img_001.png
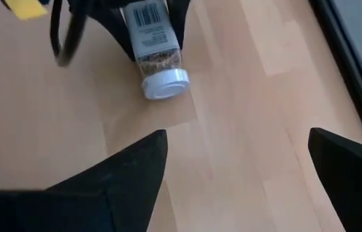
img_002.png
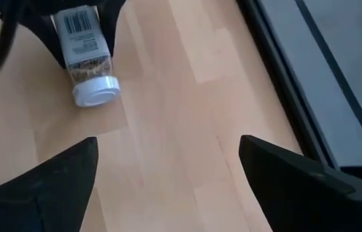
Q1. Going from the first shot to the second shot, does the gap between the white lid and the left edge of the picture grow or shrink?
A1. shrink

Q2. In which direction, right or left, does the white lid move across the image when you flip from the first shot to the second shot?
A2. left

